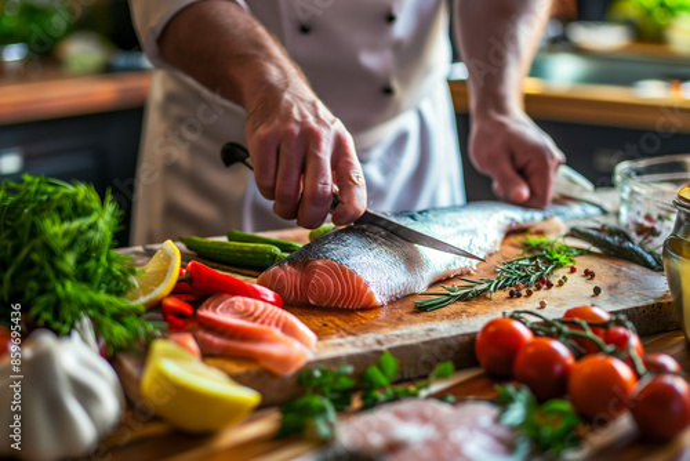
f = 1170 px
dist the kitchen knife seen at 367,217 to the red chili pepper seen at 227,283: 16.7 cm
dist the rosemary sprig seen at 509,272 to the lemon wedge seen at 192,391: 37.4 cm
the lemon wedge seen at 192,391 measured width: 4.7 cm
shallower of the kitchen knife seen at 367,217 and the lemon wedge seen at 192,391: the lemon wedge
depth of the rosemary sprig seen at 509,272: 105.1 cm
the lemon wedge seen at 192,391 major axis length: 7.6 cm
